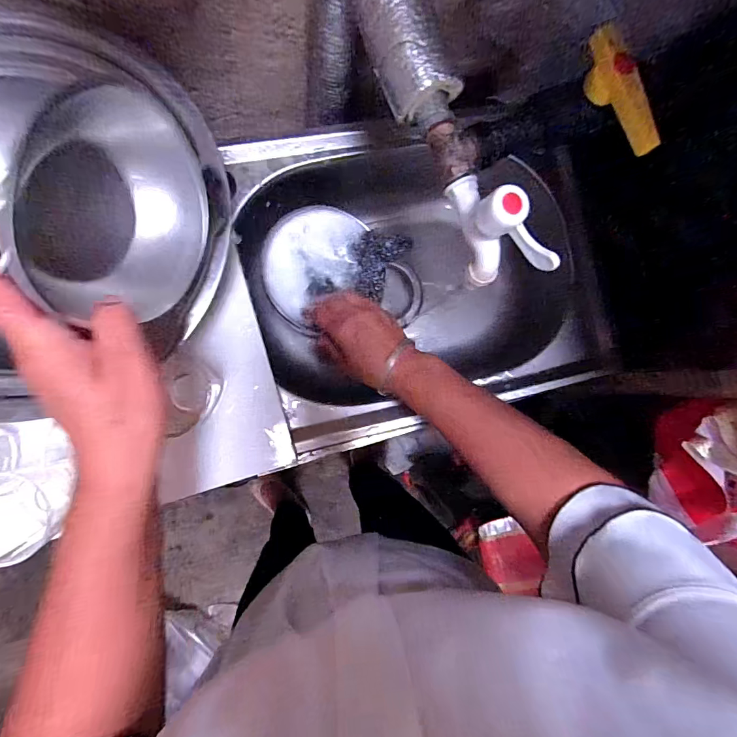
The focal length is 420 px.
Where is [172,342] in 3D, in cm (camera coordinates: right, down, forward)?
(-15.2, -2.0, 32.3)

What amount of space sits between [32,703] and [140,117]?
0.337 meters

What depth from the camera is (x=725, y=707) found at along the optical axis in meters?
0.170

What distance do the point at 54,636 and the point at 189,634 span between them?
99.6 cm

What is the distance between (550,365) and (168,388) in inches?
16.72

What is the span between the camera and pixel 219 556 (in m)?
1.092

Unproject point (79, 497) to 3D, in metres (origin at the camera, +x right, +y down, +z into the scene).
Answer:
(-0.157, 0.070, 0.226)

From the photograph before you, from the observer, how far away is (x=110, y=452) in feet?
0.718

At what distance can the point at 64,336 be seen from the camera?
0.216m

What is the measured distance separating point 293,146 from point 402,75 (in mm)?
199

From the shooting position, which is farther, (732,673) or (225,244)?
(225,244)

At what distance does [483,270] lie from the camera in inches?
12.93

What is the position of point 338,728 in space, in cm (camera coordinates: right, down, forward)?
(-1.3, 16.1, 18.7)

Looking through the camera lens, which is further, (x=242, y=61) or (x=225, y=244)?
(x=242, y=61)

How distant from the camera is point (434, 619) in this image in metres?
0.244

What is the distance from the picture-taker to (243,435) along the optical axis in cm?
43.1

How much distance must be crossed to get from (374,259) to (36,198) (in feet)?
1.100

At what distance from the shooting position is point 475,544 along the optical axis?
2.274 feet

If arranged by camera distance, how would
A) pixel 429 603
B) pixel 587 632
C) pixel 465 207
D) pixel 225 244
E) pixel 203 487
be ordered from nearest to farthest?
pixel 587 632
pixel 429 603
pixel 465 207
pixel 225 244
pixel 203 487

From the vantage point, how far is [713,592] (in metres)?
0.221

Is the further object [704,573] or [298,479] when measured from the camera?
[298,479]

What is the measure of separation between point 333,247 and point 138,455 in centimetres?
36.5

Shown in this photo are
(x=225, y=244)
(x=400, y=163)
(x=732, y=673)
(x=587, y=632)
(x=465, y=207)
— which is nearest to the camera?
(x=732, y=673)
